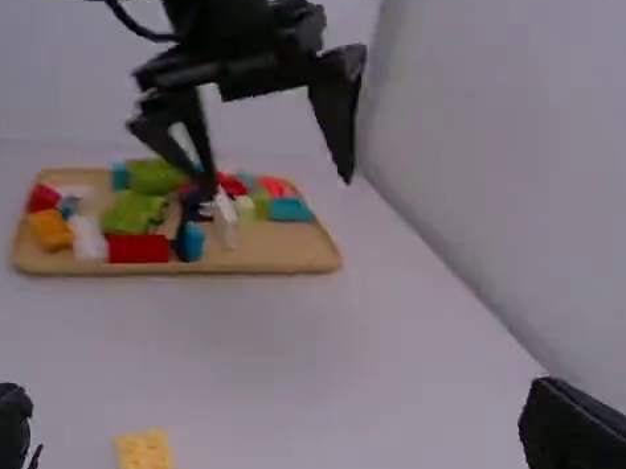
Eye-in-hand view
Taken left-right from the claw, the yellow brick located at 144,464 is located 88 mm to the left.
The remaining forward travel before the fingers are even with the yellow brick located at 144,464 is 166 mm.
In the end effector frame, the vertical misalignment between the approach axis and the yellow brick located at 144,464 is 222 mm down.
